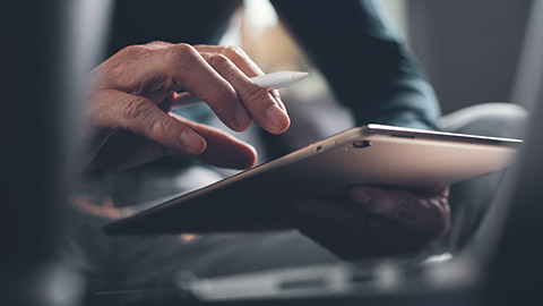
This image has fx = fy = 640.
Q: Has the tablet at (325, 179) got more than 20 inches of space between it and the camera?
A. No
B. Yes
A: A. No
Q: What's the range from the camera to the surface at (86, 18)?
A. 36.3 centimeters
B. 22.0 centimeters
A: B. 22.0 centimeters
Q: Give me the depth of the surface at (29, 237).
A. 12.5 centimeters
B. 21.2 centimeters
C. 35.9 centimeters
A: B. 21.2 centimeters
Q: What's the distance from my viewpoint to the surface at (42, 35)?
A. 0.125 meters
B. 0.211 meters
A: B. 0.211 meters
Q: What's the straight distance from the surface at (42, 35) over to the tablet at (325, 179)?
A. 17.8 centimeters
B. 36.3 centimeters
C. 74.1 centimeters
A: A. 17.8 centimeters
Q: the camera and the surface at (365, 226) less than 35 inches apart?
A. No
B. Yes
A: B. Yes
